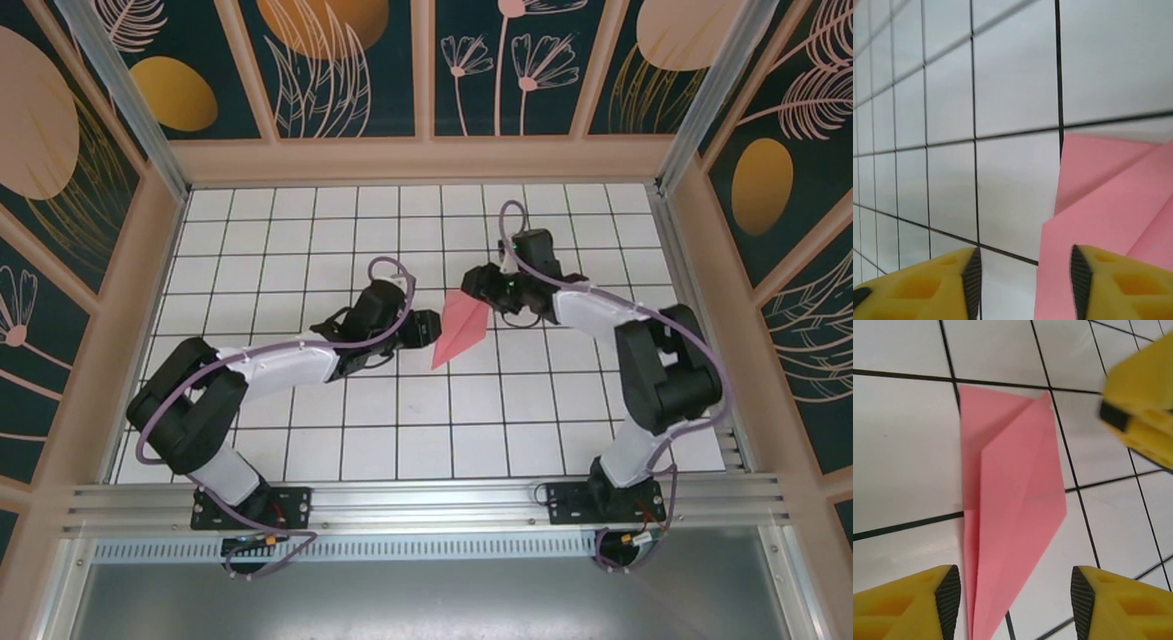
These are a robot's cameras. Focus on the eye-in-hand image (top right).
The TCP must translate sideways to align with the paper plane @ (1141, 213), by 2.5 inches to the right.
Only counting the approach direction, the paper plane @ (1141, 213) is forward of the fingertip plane by 2.0 inches.
